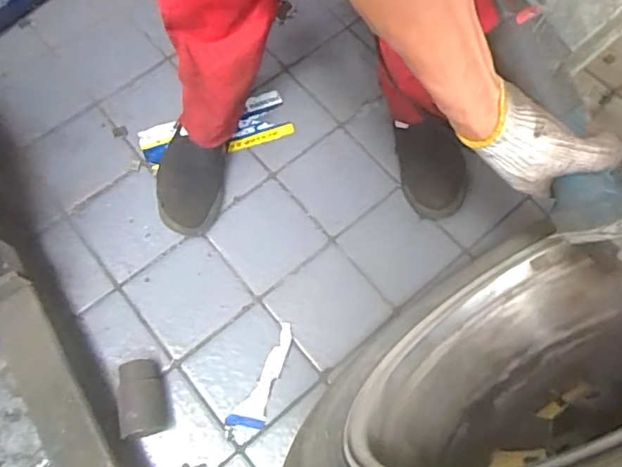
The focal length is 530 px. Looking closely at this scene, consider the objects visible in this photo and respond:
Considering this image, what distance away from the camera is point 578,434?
502mm

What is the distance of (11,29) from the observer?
39.76 inches

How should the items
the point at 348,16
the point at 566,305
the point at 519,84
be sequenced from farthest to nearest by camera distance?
the point at 348,16 → the point at 566,305 → the point at 519,84

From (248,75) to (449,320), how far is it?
45.9 centimetres

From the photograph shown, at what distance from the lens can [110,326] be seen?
2.659ft

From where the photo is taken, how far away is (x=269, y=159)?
919mm

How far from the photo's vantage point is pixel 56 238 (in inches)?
33.50

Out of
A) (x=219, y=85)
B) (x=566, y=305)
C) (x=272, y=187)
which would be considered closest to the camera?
(x=566, y=305)

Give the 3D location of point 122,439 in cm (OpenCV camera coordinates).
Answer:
(-25.1, 27.5, 71.2)

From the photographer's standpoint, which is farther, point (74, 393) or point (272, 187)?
point (272, 187)

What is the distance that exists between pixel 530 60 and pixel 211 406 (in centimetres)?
60.7

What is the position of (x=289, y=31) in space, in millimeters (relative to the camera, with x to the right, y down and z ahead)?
(-41, -390, 1029)

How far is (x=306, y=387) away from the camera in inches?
31.04

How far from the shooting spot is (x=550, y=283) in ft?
2.20

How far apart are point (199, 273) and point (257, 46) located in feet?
1.17

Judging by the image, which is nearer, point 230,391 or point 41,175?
point 230,391

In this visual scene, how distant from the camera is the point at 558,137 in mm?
461

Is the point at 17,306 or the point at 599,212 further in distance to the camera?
the point at 17,306

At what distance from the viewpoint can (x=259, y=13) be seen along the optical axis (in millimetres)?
748

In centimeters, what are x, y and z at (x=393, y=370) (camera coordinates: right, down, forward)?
(9.7, 16.1, 62.5)

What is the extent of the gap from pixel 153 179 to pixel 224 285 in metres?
0.22

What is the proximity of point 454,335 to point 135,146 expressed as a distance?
2.005 ft

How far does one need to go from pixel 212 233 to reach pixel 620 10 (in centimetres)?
77.6
